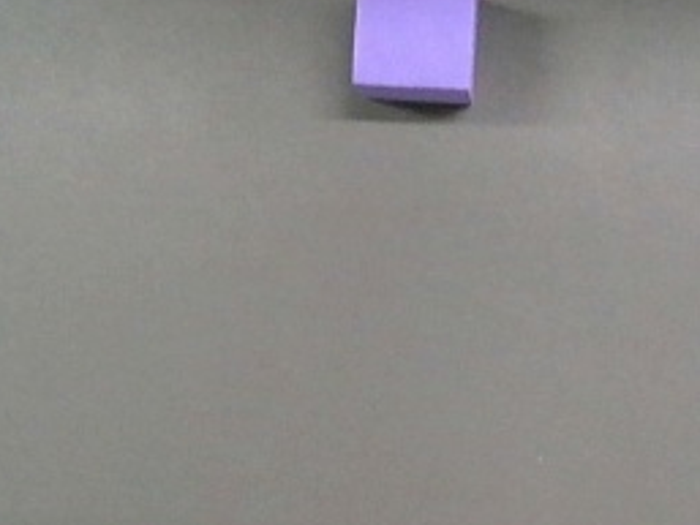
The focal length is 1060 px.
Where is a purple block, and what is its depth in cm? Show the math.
Pixel: (415, 20)
Endpoints: (354, 32), (473, 38)
Size in pixels = √((473 - 354)² + (38 - 32)²) = 119 px
Real size ≈ 6.1 cm
Distance from the camera = focal length × real size / size in pixels = 1060 × 6.1 / 119 = 54.3 cm
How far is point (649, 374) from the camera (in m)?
0.606
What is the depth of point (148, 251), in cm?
61.2
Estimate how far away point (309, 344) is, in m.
0.613
